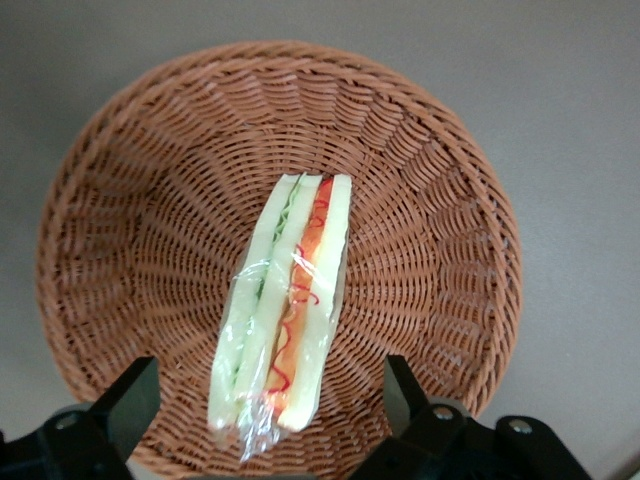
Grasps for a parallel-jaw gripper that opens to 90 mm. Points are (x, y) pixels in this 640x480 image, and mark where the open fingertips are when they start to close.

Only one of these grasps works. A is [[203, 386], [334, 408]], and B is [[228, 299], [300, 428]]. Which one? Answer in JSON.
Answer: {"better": "A", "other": "slips"}

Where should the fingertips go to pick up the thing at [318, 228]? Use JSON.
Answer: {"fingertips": [[202, 349], [344, 364]]}

